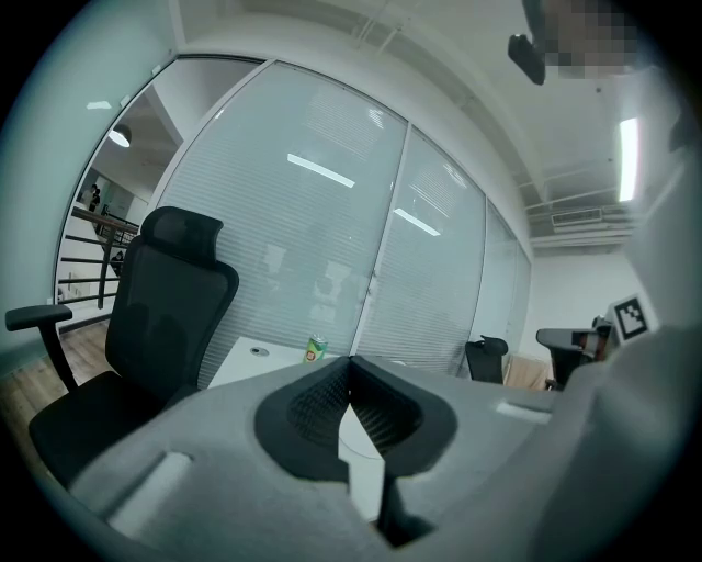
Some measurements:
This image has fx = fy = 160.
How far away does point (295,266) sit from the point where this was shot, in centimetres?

68.9 centimetres

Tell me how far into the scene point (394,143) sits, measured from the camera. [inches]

34.7 inches

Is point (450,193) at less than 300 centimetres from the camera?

yes

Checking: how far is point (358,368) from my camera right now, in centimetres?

9.4 centimetres

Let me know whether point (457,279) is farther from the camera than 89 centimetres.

yes

